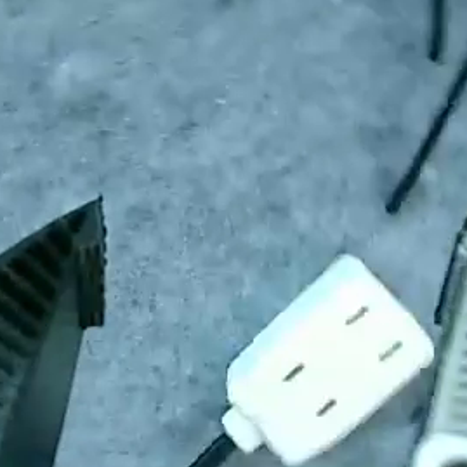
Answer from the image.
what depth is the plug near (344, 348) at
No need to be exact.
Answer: Maybe 0.20 metres.
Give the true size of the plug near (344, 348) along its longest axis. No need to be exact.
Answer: Maybe 0.06 metres.
